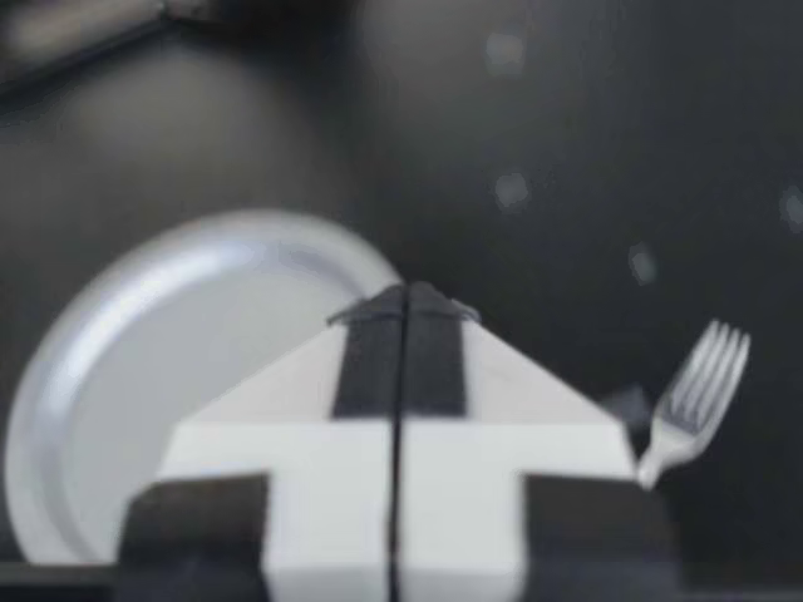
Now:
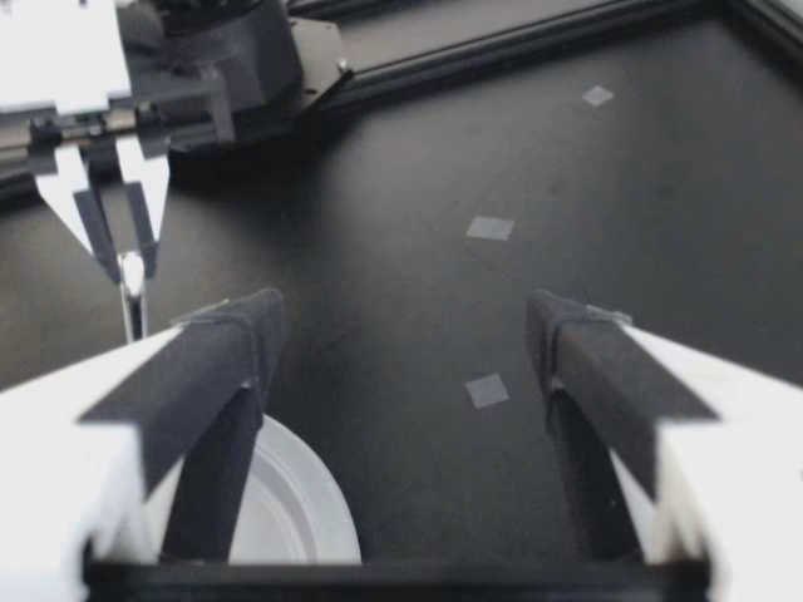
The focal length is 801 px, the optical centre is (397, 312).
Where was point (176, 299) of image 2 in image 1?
[225, 124]
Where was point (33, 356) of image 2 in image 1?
[113, 190]
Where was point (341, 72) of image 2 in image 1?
out of view
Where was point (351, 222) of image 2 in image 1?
[372, 32]
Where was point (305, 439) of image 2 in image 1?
[359, 232]
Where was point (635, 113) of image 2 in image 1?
out of view
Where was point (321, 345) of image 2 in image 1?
[361, 150]
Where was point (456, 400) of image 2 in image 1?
[482, 184]
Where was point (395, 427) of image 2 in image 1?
[433, 212]
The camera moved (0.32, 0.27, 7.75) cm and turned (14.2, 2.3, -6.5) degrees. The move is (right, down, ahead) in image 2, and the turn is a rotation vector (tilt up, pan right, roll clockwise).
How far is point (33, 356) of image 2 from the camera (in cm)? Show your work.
In image 1: (113, 190)
Lens distortion: small
With the camera's turn undone = (113, 190) rotated by (-14.2, -2.3, 6.5) degrees = (84, 356)
Parallax in x = 84 − 33 = 51 px
Pixels from centre = 84 − 397 = -313 px
Depth = (focal length × move right − pixels from centre × move ahead) / parallax = (801 × 0.32 − (-313) × 7.75) / 51 = (256.32 − (-2425.75)) / 51 = 2682.07 / 51 = 52.6 cm
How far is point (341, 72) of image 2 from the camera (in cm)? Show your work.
In image 1: out of view, so can't triangulate
Estimated depth ≈ 68.2 cm
